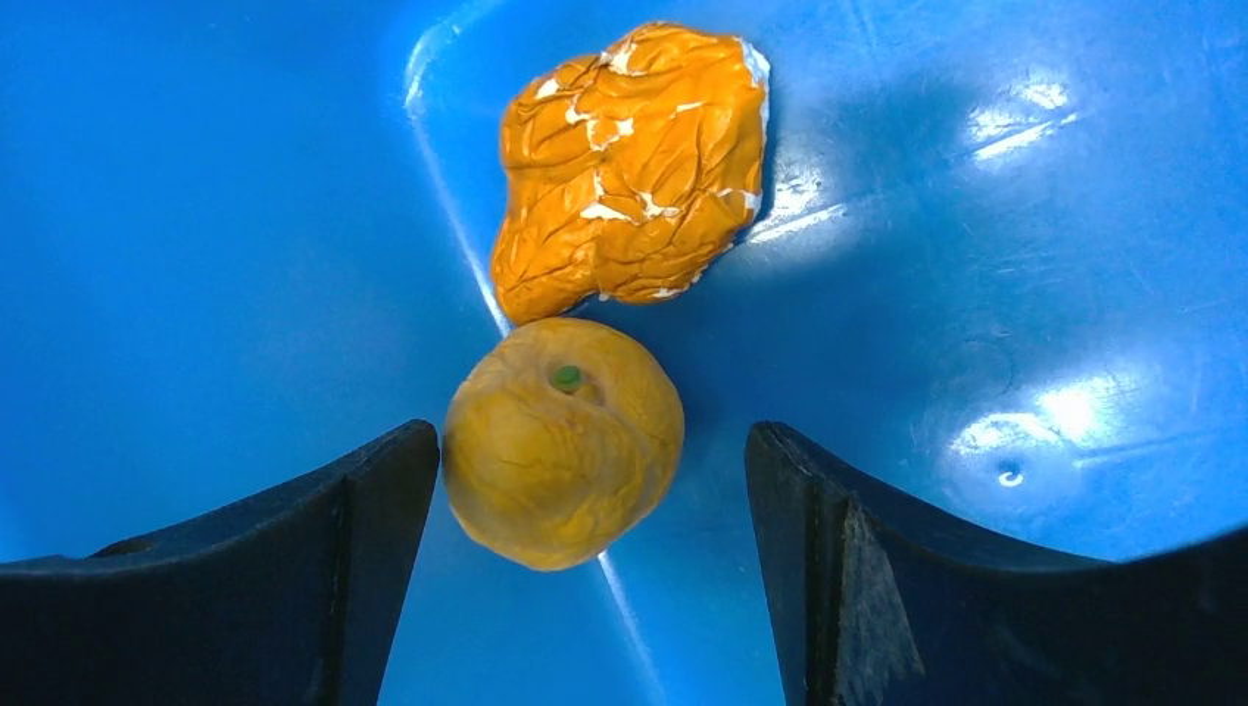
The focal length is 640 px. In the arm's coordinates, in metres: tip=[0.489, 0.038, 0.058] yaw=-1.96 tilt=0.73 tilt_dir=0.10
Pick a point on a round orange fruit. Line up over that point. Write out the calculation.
Round orange fruit: pixel (564, 441)
Where the gripper would land: (589, 433)
Error right in the picture ≈ 0.001 m
Error up in the picture ≈ 0.004 m
Picture right, in the arm's axes = (cos(yaw), sin(yaw)) = (cos(-1.96), sin(-1.96)) = (-0.379, -0.925)
Picture up, in the arm's axes = (-sin(yaw), cos(yaw)) = (0.925, -0.379)
Move = error right * picture right + error up * picture up = 0.001 * (-0.379, -0.925) + 0.004 * (0.925, -0.379) = (0.003, -0.002) m
New position = tip + move = (0.489, 0.038) + (0.003, -0.002) = (0.492, 0.036) m
Distance to move = sqrt(0.003^2 + (-0.002)^2) = 0.004 m
Lined up before the move (within 0.02 m)? 0.004 < 0.02, so yes
